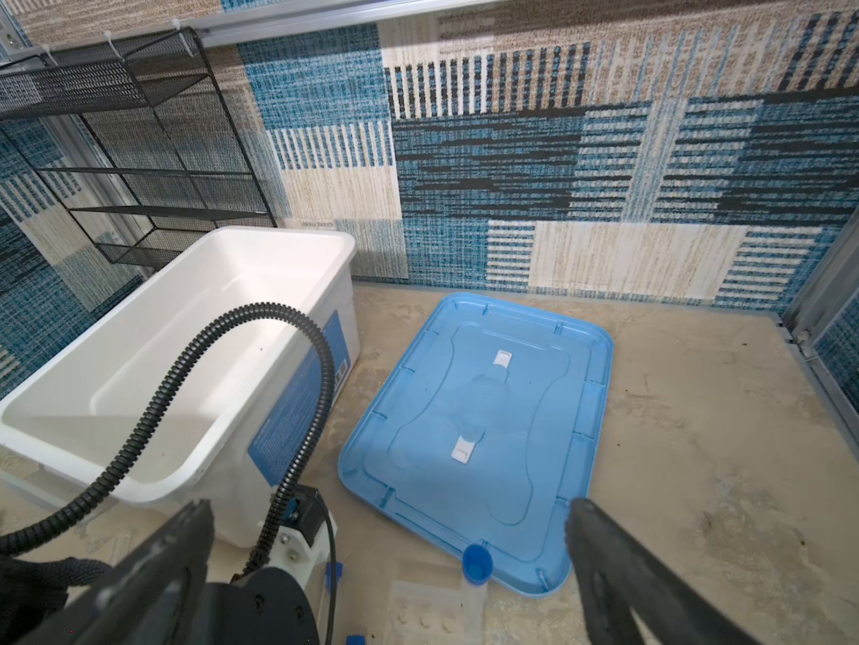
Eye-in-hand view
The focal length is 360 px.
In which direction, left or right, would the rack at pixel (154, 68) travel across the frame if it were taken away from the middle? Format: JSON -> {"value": "left"}
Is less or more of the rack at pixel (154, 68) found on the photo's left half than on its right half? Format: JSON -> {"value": "more"}
